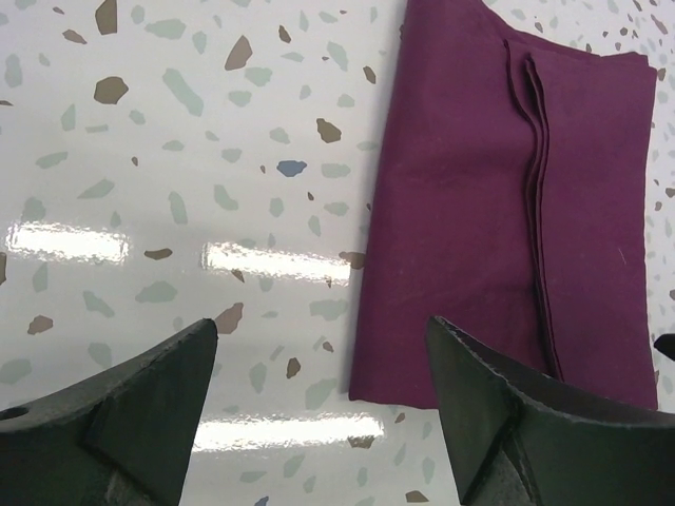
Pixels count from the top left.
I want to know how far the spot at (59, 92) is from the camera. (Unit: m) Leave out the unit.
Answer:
0.217
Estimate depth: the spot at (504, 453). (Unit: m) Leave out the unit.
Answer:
0.081
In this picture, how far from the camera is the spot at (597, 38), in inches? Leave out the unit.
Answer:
16.0
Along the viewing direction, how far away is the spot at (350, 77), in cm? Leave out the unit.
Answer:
28.6
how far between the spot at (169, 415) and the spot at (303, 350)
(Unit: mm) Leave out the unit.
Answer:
148
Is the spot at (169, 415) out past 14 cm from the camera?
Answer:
No.
